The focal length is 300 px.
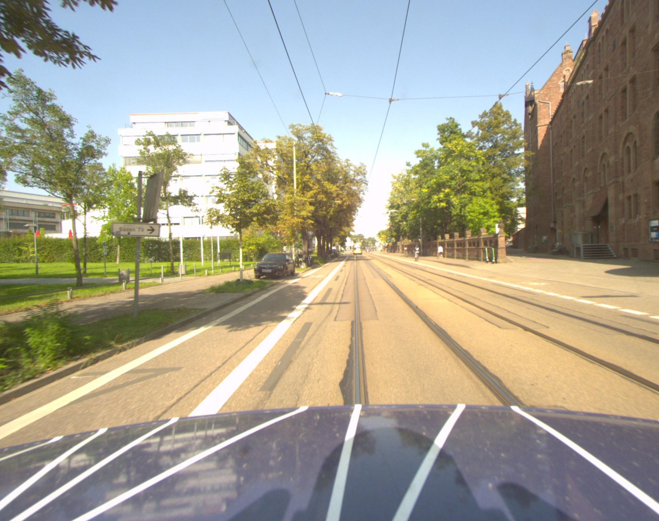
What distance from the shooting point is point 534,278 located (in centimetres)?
1409

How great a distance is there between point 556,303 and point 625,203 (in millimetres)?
20089

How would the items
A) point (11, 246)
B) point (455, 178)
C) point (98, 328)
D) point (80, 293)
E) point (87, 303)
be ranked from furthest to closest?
point (11, 246) → point (455, 178) → point (80, 293) → point (87, 303) → point (98, 328)

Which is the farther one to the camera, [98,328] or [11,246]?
[11,246]

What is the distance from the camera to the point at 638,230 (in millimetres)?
18248

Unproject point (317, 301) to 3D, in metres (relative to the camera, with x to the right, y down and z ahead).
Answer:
(-0.33, 1.34, 10.23)

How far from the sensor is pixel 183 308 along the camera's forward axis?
9753 millimetres

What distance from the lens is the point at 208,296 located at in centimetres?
1204

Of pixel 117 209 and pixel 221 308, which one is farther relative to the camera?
pixel 117 209

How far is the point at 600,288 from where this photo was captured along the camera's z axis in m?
10.2

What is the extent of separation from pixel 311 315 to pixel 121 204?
35019 mm

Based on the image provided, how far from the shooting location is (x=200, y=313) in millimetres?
8975

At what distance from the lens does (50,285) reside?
57.3 ft

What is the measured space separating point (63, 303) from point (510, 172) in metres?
47.5

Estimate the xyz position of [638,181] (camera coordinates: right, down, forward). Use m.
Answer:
(20.31, -5.19, 17.91)

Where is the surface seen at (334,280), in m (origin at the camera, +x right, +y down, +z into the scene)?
(0.36, 1.06, 16.25)

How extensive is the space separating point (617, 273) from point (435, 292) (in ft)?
35.0

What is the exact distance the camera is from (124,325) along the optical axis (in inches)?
301

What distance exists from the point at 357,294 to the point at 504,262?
1589cm

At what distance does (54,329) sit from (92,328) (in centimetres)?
299

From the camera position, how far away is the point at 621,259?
65.2ft

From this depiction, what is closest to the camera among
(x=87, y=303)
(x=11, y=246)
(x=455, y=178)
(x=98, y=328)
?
(x=98, y=328)
